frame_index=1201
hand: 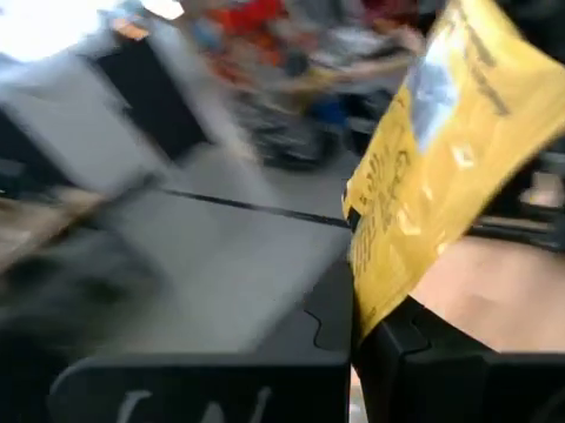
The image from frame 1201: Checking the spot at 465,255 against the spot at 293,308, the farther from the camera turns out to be the spot at 293,308.
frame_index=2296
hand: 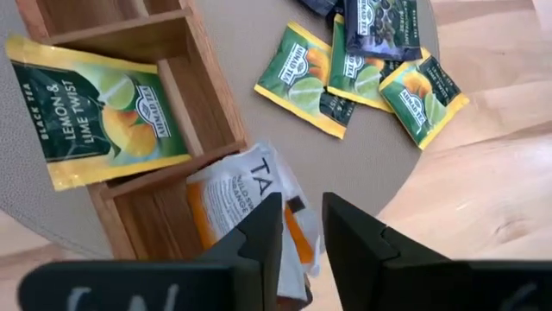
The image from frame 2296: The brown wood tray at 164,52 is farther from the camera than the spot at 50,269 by 13 cm.
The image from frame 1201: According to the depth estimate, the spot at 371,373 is 8 cm from the camera.
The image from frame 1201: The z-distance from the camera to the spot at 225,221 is 328 cm.
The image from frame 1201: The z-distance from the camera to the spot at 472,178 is 6 cm.
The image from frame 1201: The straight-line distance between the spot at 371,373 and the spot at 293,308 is 197 cm.
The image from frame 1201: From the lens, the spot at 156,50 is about 436 cm away.
